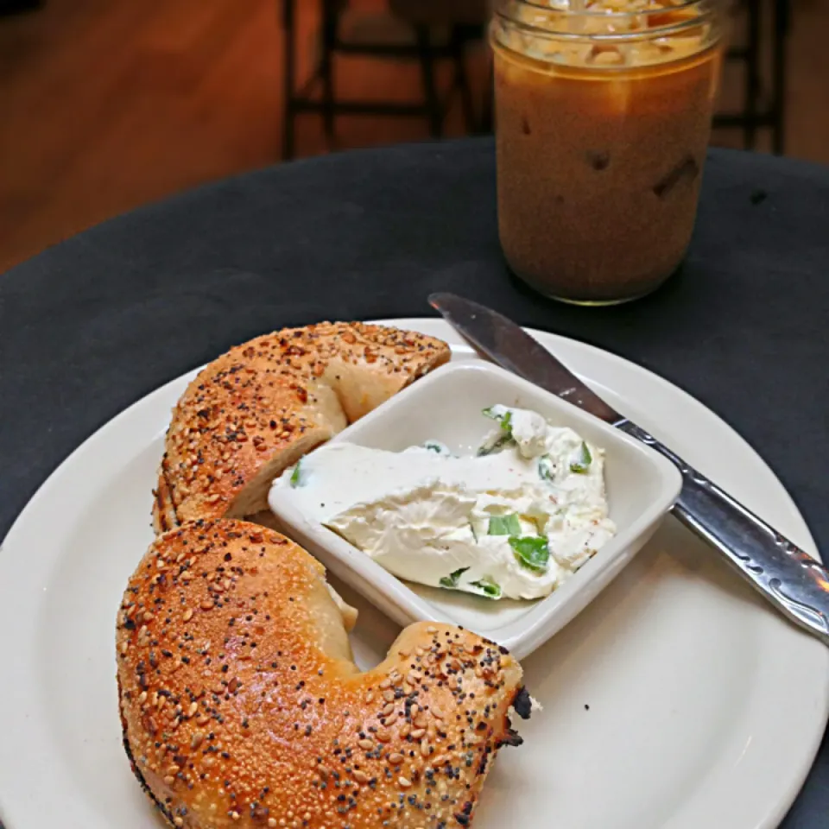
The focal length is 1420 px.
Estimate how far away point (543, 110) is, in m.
0.44
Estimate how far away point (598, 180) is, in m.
0.45
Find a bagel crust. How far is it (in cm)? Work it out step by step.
Pixel: (277, 411)
Edge pixels: (155, 491), (407, 331)
Apparent size = √((407 - 155)² + (491 - 331)²) = 299 px
True size ≈ 8.6 cm
Distance from the camera = focal length · true size / apparent size = 1420 · 8.6 / 299 = 40.8 cm
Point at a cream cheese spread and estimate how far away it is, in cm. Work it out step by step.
Pixel: (466, 507)
Edge pixels: (272, 496), (606, 512)
Apparent size = √((606 - 272)² + (512 - 496)²) = 334 px
True size ≈ 8.9 cm
Distance from the camera = focal length · true size / apparent size = 1420 · 8.9 / 334 = 37.8 cm
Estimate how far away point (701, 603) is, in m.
0.38
